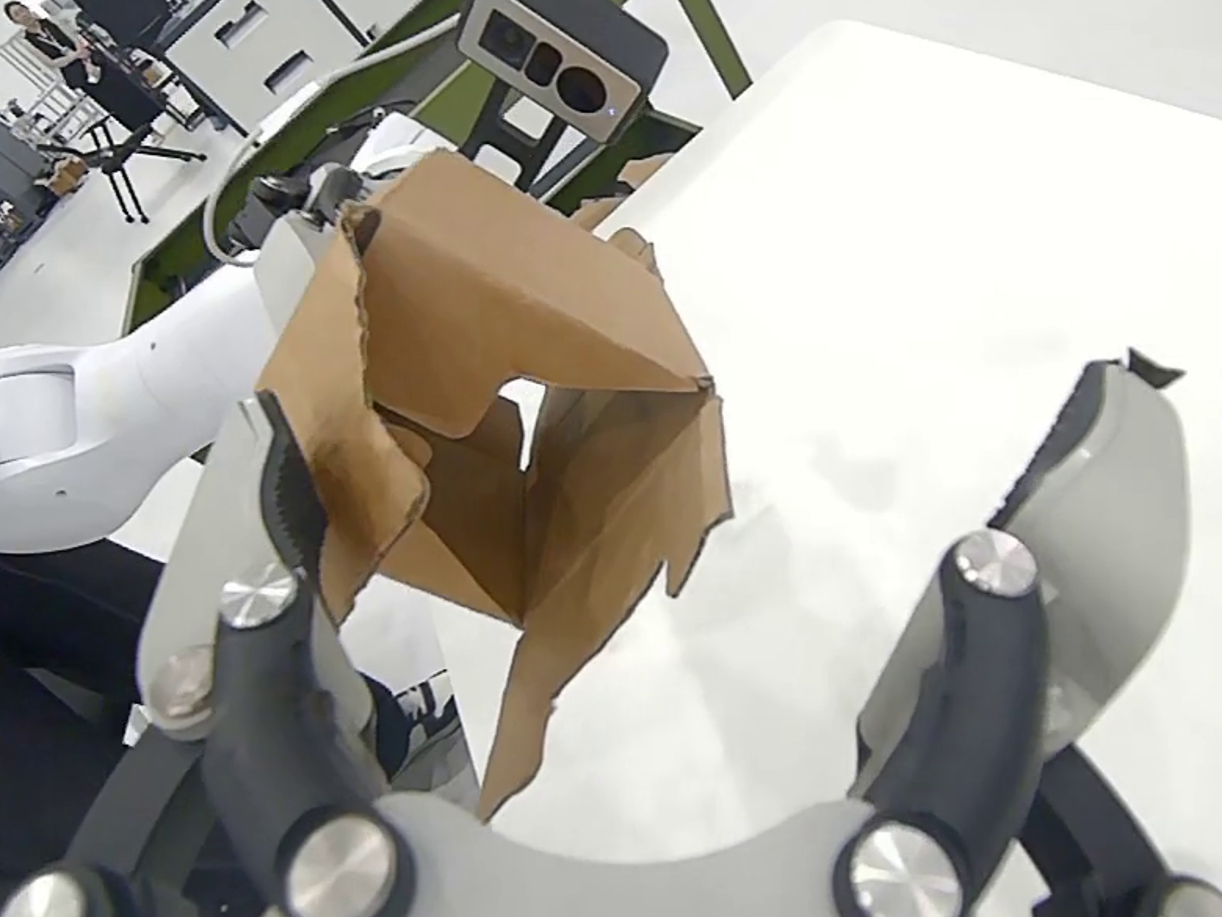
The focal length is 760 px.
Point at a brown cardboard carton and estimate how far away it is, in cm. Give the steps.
Position in the image: (461, 287)
Edges: (351, 236), (626, 615)
Apparent span = √((626 - 351)² + (615 - 236)²) = 468 px
True span ≈ 9.3 cm
Depth = focal length × true span / apparent span = 760 × 9.3 / 468 = 15.1 cm
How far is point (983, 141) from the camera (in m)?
0.516
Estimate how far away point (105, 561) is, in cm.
75.7
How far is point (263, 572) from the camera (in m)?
0.089
